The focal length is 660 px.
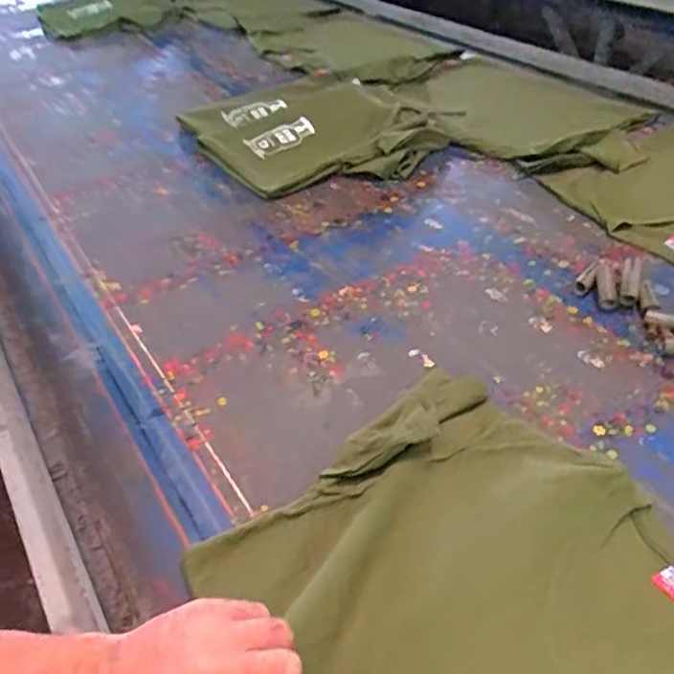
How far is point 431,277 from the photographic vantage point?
2.835 ft

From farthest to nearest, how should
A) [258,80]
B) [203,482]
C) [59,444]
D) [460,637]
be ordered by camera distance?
1. [258,80]
2. [59,444]
3. [203,482]
4. [460,637]

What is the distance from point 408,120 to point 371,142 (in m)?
0.10

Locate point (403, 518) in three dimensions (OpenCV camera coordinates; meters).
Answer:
(0.058, 0.158, 0.575)

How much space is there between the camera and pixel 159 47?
59.67 inches

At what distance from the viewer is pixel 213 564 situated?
1.840ft

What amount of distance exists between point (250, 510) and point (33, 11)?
1.85 meters

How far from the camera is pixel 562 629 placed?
0.51m

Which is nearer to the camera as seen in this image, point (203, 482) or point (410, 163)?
point (203, 482)

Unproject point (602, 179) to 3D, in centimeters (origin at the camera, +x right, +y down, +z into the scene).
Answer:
(40.8, -24.2, 101.6)

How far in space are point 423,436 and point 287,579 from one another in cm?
18.1

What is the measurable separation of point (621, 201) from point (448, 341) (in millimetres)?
421

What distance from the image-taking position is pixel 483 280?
85.8 cm

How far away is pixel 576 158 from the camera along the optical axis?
1.04 m

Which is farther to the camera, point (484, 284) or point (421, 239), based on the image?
point (421, 239)

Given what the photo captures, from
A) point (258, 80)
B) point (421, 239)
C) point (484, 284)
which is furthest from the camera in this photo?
point (258, 80)

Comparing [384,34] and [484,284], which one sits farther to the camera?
[384,34]

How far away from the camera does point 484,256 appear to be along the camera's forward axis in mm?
899

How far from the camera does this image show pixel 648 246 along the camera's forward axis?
87.9cm

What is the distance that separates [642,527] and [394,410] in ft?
0.81

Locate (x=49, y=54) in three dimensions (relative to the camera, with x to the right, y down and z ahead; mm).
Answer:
(-765, -753, 1758)

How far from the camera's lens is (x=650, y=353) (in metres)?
0.73

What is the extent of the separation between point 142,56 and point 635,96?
1.11m
